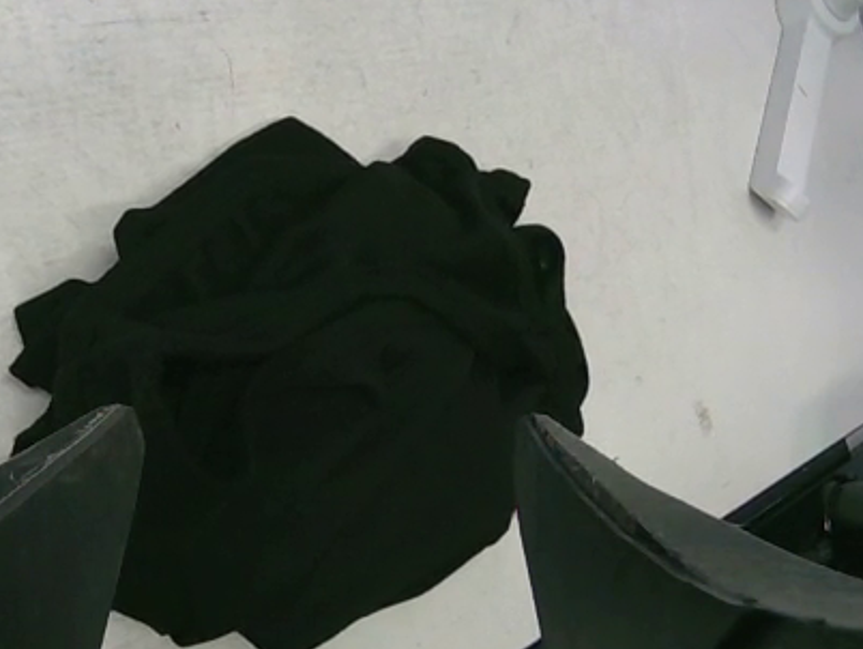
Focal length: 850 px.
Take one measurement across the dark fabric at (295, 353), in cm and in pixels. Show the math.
Physical span ≈ 19.1 cm
Edges: (189, 180), (437, 583)
Span in the image = √((437 − 189)² + (583 − 180)²) = 473 px
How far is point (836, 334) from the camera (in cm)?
57.2
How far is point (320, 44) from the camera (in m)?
0.390
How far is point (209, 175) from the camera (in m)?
0.322
